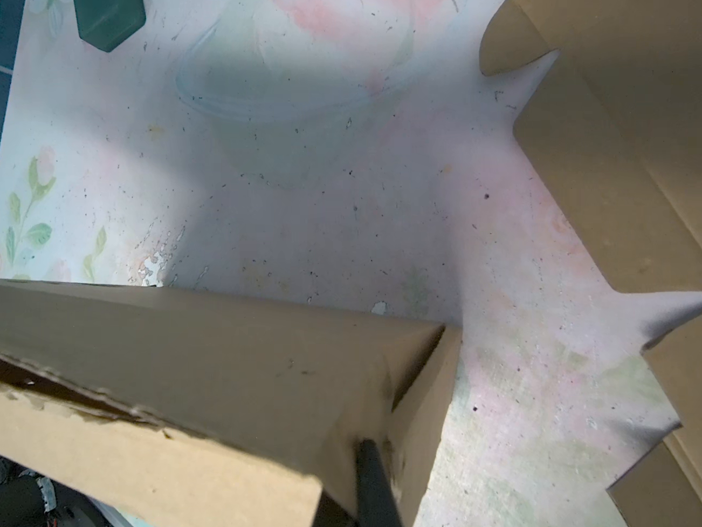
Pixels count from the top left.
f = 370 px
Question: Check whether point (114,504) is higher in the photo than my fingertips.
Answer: No.

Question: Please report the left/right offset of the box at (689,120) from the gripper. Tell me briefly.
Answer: Just about 7.5 in to the right.

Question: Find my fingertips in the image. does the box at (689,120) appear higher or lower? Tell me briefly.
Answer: The box at (689,120) is higher in the image.

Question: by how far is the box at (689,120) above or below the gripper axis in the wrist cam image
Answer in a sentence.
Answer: You need 2.3 in up.

